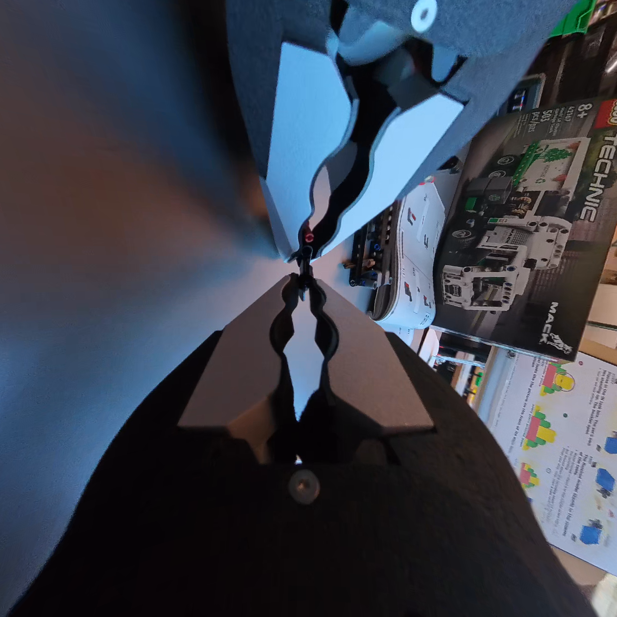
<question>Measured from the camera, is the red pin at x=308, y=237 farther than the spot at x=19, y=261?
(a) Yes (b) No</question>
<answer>(a) Yes</answer>
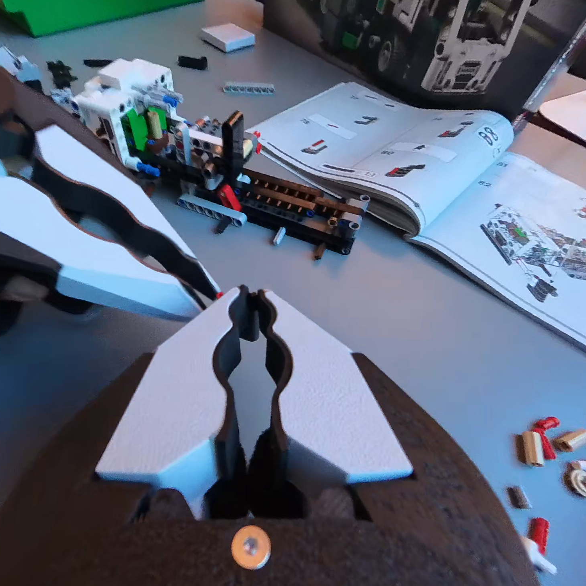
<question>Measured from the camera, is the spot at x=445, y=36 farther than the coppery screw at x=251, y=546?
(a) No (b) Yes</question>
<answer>(b) Yes</answer>
